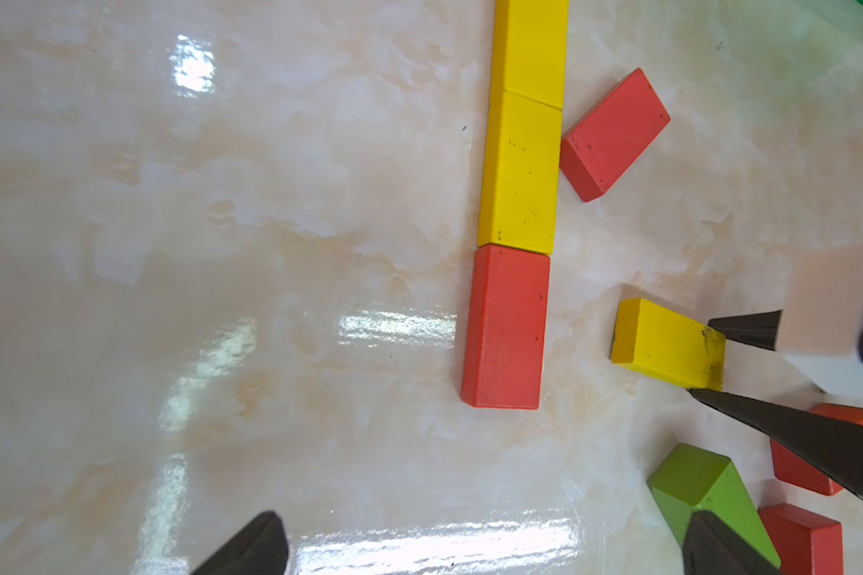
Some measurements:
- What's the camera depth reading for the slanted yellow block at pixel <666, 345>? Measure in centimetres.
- about 20 cm
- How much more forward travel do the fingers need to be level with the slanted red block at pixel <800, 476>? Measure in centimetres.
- about 10 cm
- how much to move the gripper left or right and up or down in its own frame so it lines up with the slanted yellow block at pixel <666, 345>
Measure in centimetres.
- right by 8 cm and down by 2 cm
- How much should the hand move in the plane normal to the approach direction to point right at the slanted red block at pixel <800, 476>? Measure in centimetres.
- right by 17 cm and down by 11 cm
